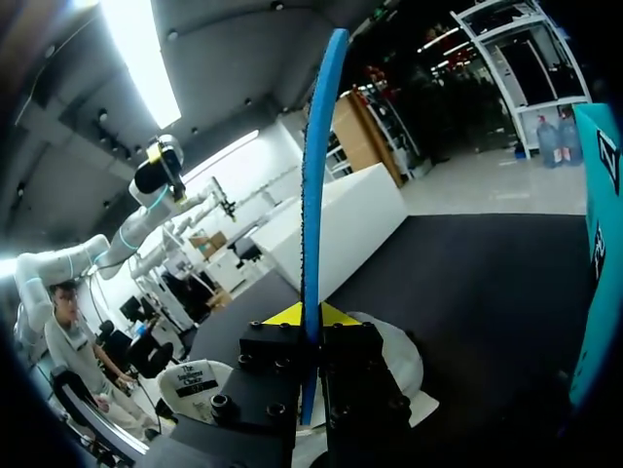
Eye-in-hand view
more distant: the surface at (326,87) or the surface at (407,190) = the surface at (407,190)
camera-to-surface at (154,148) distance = 25 centimetres
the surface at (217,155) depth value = 431 centimetres
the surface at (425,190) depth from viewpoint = 243 centimetres
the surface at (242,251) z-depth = 161 centimetres
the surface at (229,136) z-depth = 442 centimetres
